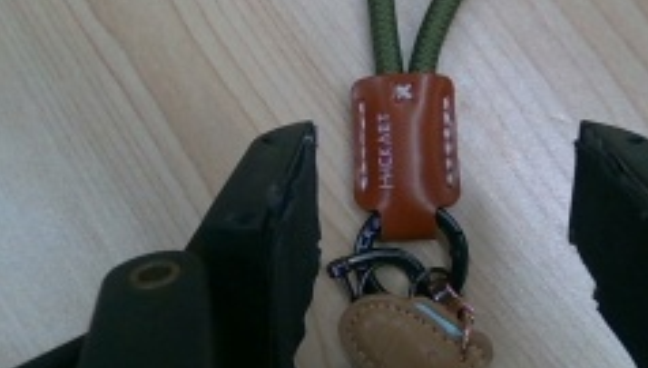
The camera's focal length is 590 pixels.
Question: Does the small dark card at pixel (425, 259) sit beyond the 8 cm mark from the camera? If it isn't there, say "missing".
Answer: missing

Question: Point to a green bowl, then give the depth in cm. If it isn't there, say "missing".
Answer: missing

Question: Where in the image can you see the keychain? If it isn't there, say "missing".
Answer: (407, 145)

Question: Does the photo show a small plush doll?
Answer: No.

